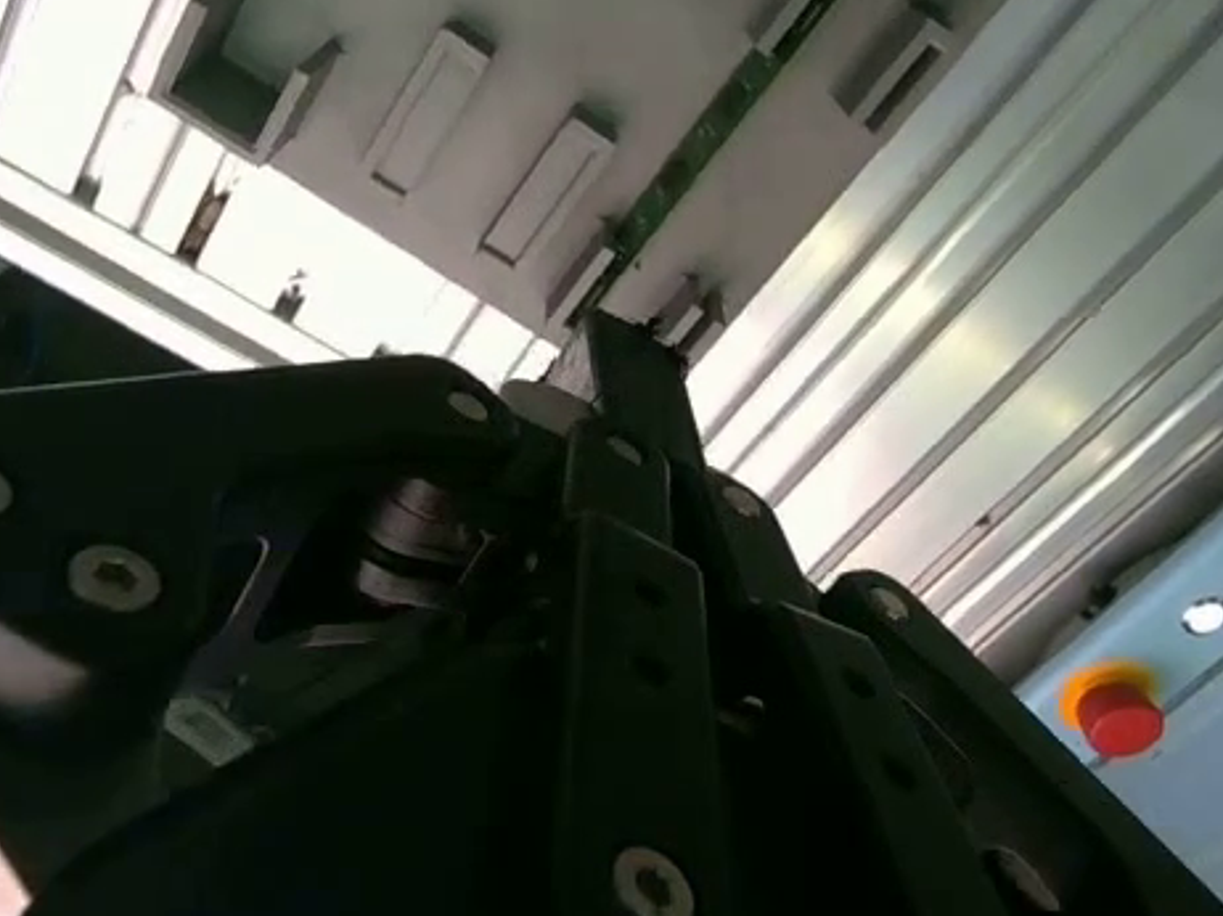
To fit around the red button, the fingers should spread 3 centimetres.
